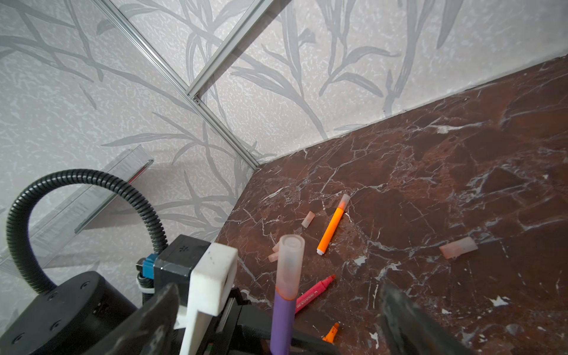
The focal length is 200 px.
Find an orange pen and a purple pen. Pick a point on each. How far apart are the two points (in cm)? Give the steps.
Orange pen: pixel (330, 231), depth ≈ 40.2 cm
Purple pen: pixel (285, 290), depth ≈ 12.7 cm
Gap across the image ≈ 10.7 cm
Depth gap = 40.2 - 12.7 = 27.5 cm
Total distance = √(gap across the image² + depth gap²) = √(10.7² + 27.5²) = 29.5 cm
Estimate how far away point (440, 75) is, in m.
0.45
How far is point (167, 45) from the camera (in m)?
0.69
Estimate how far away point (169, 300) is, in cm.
8.6
